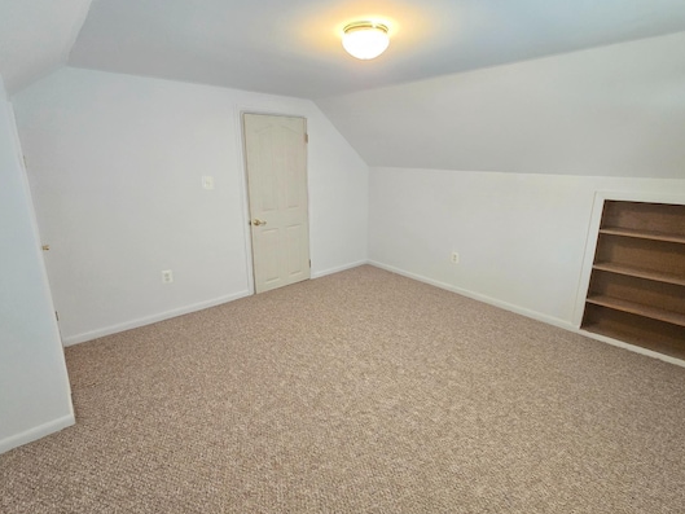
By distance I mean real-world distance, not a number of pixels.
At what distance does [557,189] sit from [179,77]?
327cm

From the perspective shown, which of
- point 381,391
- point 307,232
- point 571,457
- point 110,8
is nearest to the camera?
point 110,8

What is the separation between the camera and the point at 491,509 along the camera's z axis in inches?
59.6

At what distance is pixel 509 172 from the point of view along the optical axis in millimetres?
3126

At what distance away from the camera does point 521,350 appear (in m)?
2.67

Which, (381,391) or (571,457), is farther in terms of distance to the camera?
(381,391)

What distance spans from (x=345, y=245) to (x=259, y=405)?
2.67 m

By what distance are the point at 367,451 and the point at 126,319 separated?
2.37 m

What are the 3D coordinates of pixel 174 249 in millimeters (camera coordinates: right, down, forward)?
(-1524, -82, 3128)

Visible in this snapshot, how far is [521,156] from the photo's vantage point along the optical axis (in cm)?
286

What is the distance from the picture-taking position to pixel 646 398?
2.15m

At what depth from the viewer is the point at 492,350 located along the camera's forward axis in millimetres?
2684

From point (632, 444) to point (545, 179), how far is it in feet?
6.61

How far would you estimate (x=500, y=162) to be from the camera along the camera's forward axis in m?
3.07

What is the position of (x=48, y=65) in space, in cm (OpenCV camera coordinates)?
(-174, -114, 200)

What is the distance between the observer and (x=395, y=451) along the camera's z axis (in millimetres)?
1807

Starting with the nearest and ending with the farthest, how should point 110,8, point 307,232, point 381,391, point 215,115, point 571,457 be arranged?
point 110,8 → point 571,457 → point 381,391 → point 215,115 → point 307,232

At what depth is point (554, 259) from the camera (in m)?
2.97

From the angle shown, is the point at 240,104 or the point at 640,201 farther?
the point at 240,104

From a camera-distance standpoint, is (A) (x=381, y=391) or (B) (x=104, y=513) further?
(A) (x=381, y=391)

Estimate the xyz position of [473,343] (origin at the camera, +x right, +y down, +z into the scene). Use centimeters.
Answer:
(107, 70, 278)

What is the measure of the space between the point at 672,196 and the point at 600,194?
1.38 ft

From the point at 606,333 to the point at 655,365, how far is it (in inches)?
16.0
